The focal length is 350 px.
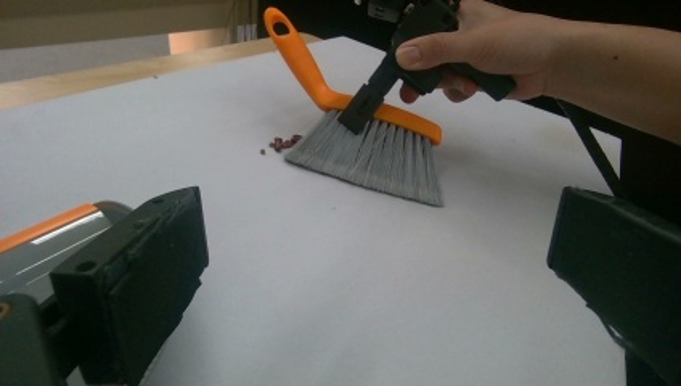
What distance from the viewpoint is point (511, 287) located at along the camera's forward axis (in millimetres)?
244

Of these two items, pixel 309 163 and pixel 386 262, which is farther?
pixel 309 163

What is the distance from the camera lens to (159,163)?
0.933ft

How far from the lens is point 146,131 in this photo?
0.317 m

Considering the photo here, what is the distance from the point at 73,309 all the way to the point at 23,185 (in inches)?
10.09

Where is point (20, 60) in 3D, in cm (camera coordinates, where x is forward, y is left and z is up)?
(130.5, 120.6, 49.9)

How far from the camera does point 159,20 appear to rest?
152.3 centimetres

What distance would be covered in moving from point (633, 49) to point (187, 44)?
6.355 ft

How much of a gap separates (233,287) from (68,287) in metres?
0.159

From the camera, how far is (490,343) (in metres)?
0.206

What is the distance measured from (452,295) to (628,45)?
8.94 inches

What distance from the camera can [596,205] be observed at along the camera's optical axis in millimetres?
79

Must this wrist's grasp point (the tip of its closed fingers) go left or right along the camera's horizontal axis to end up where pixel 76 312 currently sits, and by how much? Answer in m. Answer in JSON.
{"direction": "left", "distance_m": 0.052}

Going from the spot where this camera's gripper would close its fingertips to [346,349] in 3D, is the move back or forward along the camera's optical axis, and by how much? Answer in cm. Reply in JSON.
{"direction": "forward", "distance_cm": 7.7}

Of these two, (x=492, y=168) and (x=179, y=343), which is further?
(x=492, y=168)

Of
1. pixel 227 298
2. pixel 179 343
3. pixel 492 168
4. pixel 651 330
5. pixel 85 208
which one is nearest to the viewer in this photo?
pixel 651 330

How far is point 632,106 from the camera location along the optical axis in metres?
0.275

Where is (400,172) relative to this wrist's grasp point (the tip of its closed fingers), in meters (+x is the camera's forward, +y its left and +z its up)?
(0.202, -0.044, 0.020)

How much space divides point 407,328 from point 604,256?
0.144 meters

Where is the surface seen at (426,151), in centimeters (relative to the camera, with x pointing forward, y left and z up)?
(32.7, -8.0, 3.9)

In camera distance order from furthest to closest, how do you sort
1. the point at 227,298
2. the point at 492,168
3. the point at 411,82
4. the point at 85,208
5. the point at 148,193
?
the point at 492,168 > the point at 411,82 > the point at 148,193 > the point at 85,208 > the point at 227,298

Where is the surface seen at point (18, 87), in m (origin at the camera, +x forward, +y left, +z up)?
(0.363, 0.337, 0.110)

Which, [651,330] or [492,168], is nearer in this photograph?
[651,330]

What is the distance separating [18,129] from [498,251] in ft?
1.323

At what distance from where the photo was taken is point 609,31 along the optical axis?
0.855 feet

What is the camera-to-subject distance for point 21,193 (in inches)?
9.18

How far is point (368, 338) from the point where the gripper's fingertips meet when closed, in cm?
11.6
